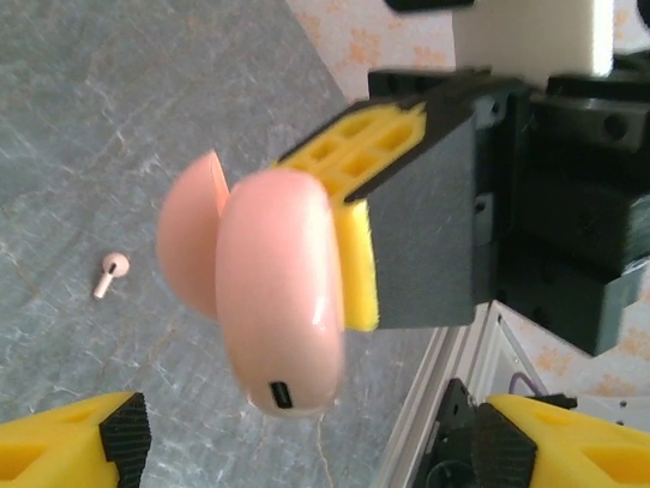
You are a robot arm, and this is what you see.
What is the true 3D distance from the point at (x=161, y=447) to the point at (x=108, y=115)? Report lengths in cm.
24.0 centimetres.
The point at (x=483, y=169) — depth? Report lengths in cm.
12.9 centimetres.
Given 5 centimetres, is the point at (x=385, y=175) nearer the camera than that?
No.
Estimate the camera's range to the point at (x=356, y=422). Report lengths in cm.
43.4 centimetres.
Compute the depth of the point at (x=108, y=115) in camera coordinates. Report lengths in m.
0.348 metres.
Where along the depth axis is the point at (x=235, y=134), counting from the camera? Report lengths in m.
0.448 metres.
